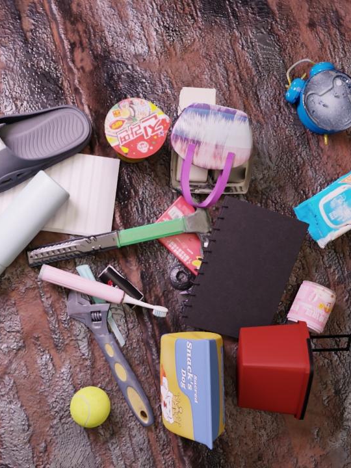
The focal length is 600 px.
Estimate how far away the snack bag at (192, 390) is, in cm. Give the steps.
Edges: (209, 332), (209, 449)
Real span across the view ≈ 18.5 cm
Apparent span = 449 - 332 = 117 px
Distance = focal length * real span / apparent span = 600 * 18.5 / 117 = 94.9 cm
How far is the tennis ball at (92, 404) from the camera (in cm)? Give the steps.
Edges: (90, 386), (90, 428)
Real span across the view ≈ 6.9 cm
Apparent span = 428 - 386 = 42 px
Distance = focal length * real span / apparent span = 600 * 6.9 / 42 = 98.6 cm
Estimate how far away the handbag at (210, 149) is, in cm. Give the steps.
Edges: (204, 103), (204, 207)
Real span across the view ≈ 17.3 cm
Apparent span = 207 - 103 = 104 px
Distance = focal length * real span / apparent span = 600 * 17.3 / 104 = 99.8 cm
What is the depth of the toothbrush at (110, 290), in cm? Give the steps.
Edges: (39, 271), (166, 312)
Real span across the view ≈ 22.3 cm
Apparent span = sqrt((166 - 39)^2 + (312 - 271)^2) = 133 px
Distance = focal length * real span / apparent span = 600 * 22.3 / 133 = 100.6 cm
